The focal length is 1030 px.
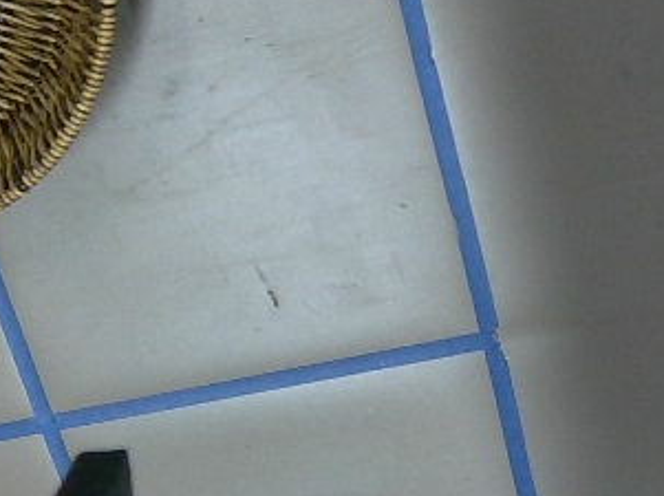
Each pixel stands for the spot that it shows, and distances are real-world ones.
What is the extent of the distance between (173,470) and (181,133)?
0.19 m

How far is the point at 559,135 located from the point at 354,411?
18.2 centimetres

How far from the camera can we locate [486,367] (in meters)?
0.53

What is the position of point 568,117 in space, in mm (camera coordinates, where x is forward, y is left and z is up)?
(473, -109, 60)

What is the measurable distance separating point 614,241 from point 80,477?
1.306ft

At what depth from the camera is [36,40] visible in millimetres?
475

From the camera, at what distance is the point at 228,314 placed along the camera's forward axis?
531mm

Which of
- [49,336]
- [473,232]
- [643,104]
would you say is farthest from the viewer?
[49,336]

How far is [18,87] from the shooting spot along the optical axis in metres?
0.48

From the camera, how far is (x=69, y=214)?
0.52 metres

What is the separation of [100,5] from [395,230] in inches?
6.90

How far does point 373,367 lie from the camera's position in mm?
537

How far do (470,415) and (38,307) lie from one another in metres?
0.23

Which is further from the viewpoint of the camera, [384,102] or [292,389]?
[292,389]

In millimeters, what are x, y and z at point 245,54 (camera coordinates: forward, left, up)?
(473, 40, 90)

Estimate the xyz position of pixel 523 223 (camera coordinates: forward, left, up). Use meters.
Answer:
(0.497, -0.093, 0.012)

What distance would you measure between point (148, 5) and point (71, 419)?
0.23 meters

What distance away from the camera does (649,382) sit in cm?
52.7

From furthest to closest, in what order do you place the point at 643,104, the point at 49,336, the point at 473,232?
1. the point at 49,336
2. the point at 473,232
3. the point at 643,104

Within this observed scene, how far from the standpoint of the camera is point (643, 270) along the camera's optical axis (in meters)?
0.50

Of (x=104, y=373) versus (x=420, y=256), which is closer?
(x=420, y=256)

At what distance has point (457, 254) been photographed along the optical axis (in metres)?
0.51

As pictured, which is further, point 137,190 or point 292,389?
point 292,389
